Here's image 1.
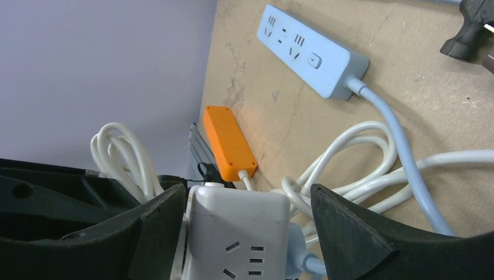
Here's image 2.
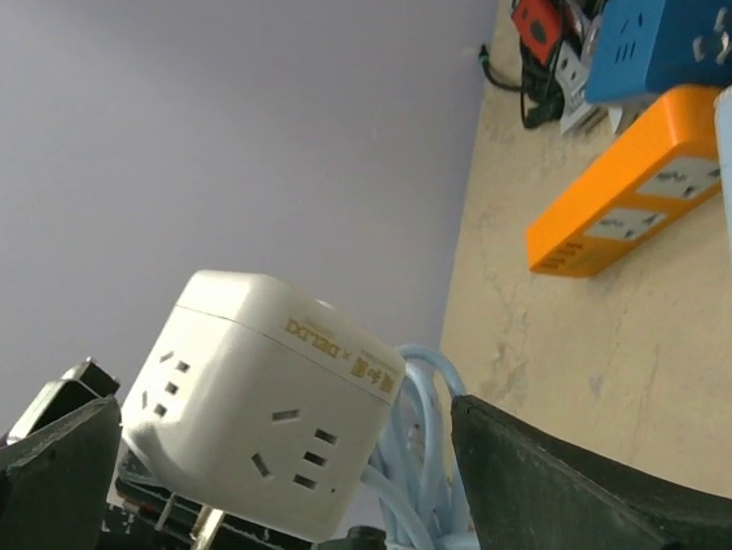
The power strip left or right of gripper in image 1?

right

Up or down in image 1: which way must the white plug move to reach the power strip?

up

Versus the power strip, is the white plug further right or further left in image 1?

left

